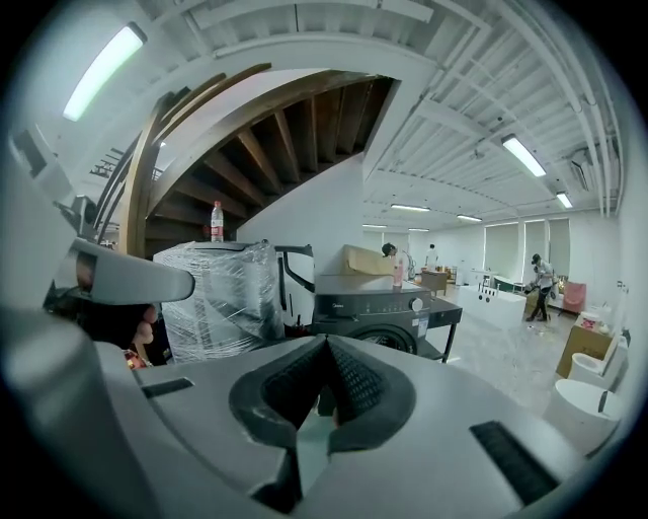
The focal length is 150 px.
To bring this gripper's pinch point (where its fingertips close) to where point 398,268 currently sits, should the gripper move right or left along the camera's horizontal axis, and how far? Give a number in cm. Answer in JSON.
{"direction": "right", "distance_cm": 40.1}

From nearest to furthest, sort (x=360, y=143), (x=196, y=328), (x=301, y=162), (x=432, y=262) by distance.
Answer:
(x=196, y=328) → (x=301, y=162) → (x=360, y=143) → (x=432, y=262)

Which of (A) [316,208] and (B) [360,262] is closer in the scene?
(B) [360,262]

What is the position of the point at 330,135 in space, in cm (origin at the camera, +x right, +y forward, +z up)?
(3.5, 132.4, 130.6)

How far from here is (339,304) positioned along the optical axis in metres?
0.667

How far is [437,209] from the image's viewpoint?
417.1cm

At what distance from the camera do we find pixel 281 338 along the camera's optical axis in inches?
37.04

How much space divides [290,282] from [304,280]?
14.6 centimetres

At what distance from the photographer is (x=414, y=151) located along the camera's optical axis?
1.876 m

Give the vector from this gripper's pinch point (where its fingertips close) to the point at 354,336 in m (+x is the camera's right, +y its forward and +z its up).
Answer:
(0.137, 0.566, -0.297)

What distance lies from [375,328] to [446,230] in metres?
6.633

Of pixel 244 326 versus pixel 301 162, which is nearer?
pixel 244 326

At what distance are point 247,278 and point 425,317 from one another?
0.915 meters

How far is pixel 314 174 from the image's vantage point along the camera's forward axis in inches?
74.61

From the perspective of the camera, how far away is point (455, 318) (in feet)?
3.605

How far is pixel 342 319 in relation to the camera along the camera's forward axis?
26.30 inches

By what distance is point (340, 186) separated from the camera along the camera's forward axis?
79.09 inches

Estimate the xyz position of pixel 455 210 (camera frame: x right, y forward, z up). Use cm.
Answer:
(417.7, 401.6, 167.2)

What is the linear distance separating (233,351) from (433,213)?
5.827 metres

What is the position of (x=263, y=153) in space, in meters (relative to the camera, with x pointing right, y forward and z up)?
(-0.558, 1.129, 0.949)

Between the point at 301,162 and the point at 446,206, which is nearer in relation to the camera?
the point at 301,162

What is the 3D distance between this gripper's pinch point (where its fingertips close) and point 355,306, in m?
0.593

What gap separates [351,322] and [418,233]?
5.679 m

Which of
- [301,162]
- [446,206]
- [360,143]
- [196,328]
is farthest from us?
[446,206]

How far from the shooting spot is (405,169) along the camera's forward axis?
2463mm

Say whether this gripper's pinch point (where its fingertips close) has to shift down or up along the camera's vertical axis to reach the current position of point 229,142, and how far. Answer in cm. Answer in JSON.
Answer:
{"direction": "up", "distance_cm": 86.2}

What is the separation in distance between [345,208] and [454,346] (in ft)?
8.668
